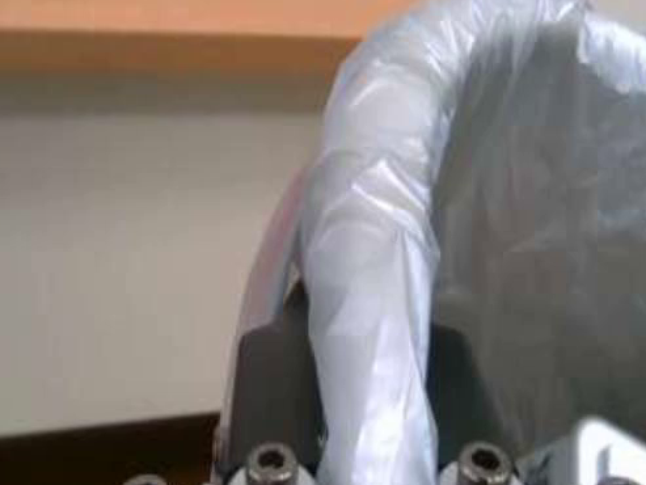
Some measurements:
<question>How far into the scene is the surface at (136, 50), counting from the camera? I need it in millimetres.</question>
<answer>258</answer>
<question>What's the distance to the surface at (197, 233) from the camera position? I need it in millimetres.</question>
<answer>308</answer>
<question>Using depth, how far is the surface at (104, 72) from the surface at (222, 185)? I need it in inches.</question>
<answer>2.6</answer>
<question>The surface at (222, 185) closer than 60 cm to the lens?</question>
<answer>yep</answer>
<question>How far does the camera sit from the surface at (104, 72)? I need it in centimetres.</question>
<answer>26.3</answer>
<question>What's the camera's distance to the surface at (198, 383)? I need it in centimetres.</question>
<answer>34.3</answer>
